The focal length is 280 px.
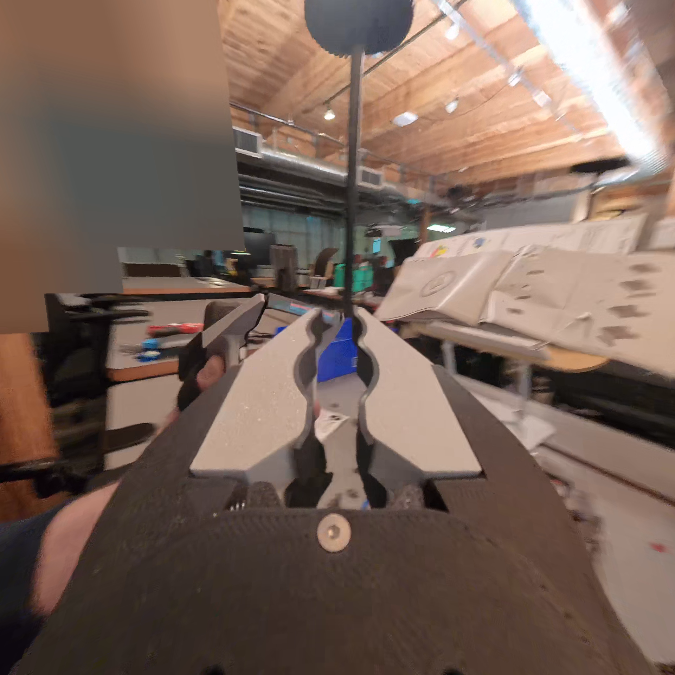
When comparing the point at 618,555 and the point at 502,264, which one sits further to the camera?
the point at 502,264

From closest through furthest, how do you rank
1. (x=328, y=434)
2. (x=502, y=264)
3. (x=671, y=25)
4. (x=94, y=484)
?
(x=94, y=484)
(x=328, y=434)
(x=502, y=264)
(x=671, y=25)

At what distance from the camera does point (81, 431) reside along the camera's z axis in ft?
5.219

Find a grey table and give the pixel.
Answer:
(169, 312)

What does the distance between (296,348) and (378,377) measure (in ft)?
0.102

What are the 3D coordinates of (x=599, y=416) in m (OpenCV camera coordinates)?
(1.046, 0.315, 1.132)

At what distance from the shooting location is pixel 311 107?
4.347 meters

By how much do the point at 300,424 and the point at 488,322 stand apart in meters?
0.502

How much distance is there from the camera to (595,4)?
7.406ft

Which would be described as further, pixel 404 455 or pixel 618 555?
pixel 618 555

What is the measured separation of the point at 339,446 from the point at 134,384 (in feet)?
1.664

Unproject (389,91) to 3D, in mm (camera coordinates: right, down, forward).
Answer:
(750, -3550, 4094)

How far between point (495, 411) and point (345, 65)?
4.281 meters

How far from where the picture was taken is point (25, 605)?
0.559ft

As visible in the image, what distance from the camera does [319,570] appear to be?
45 mm

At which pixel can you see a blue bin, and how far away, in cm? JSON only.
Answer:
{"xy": [338, 350], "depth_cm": 70.1}

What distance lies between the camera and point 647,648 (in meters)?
0.223

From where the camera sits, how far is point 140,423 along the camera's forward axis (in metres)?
0.493

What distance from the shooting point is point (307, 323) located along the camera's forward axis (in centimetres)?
11.6
